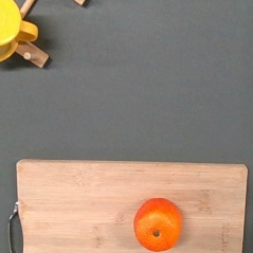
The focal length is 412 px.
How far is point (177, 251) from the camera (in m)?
0.613
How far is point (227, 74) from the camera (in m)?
0.573
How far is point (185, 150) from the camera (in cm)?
59.4
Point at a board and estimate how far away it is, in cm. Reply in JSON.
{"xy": [78, 232], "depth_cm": 61.3}
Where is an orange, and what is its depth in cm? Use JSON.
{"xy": [159, 224], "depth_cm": 54.4}
